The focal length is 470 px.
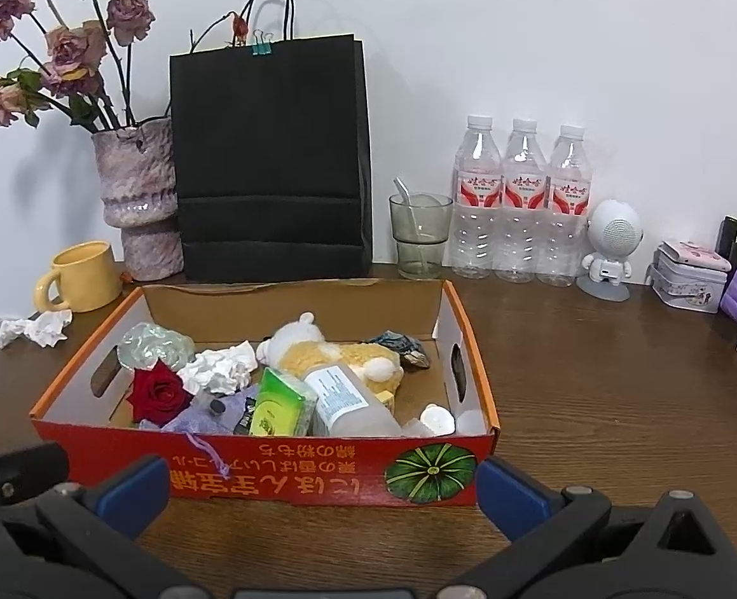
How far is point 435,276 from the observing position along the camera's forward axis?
0.658 metres

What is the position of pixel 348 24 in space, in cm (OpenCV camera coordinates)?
(-2.0, -38.3, 57.6)

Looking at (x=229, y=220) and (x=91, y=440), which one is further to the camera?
(x=229, y=220)

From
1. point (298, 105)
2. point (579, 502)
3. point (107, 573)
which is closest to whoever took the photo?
point (107, 573)

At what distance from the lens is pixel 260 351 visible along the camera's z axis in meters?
0.436

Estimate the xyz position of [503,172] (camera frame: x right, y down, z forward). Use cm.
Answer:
(18.0, -17.1, 59.8)

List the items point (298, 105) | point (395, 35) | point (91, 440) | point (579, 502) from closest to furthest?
point (579, 502) < point (91, 440) < point (298, 105) < point (395, 35)

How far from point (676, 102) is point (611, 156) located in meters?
0.145

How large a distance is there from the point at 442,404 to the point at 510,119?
1.373ft

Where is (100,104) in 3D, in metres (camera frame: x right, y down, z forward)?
(-0.360, -0.281, 0.538)

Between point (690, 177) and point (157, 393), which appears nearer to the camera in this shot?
point (157, 393)

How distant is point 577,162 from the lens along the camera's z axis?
57.5 centimetres

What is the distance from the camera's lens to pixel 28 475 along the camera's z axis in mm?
129

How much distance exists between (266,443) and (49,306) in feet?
1.522

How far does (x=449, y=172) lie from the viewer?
65.5 centimetres

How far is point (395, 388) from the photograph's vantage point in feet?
1.290

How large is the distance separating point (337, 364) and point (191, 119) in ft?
1.334

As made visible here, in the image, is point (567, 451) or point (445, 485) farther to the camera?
point (567, 451)

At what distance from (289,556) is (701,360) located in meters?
0.513

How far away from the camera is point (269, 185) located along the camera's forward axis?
0.580 metres

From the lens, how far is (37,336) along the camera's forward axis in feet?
1.641

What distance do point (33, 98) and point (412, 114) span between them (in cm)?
53.2

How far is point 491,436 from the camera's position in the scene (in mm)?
273
